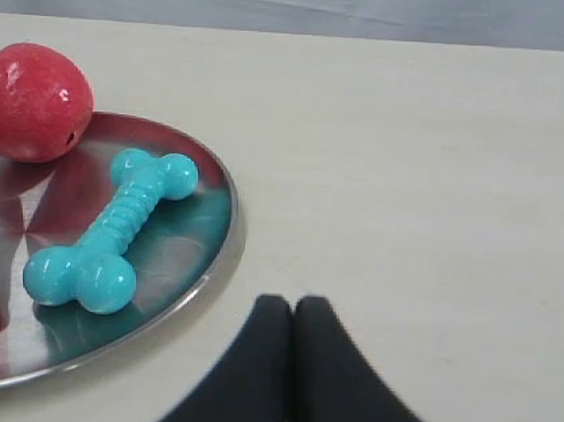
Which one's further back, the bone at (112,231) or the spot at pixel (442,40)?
Ranking the bone at (112,231) and the spot at pixel (442,40) by depth, the farther comes out as the spot at pixel (442,40).
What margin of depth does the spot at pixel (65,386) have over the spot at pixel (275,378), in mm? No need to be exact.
The depth of the spot at pixel (65,386) exceeds that of the spot at pixel (275,378) by 242 mm.
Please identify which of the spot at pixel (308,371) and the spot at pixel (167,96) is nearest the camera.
Measured from the camera, the closer of the spot at pixel (308,371) and the spot at pixel (167,96) is the spot at pixel (308,371).
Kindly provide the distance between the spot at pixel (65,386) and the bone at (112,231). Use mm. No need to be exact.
The straight-line distance between the spot at pixel (65,386) and the bone at (112,231) is 91 mm.
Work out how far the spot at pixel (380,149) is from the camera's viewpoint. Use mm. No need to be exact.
Relative to the camera, the spot at pixel (380,149) sits at a depth of 504 mm.
